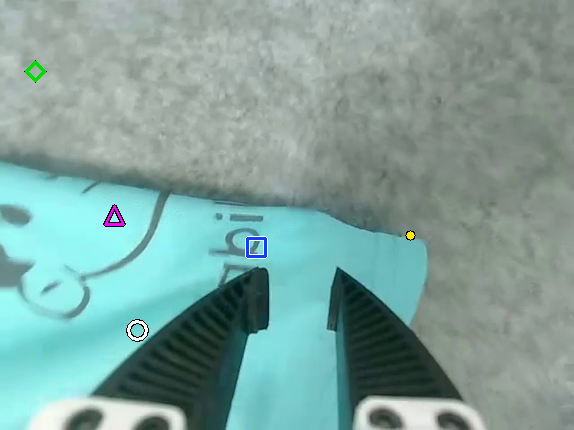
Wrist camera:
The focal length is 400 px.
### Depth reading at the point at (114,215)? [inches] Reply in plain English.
Depth: 5.5 in.

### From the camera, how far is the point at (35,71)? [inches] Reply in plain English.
5.4 in from the camera.

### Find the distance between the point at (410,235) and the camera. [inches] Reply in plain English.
I'd estimate 6.4 in.

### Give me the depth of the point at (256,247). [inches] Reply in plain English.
Looks like 5.9 in.

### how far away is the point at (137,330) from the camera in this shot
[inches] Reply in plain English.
I'd estimate 5.8 in.

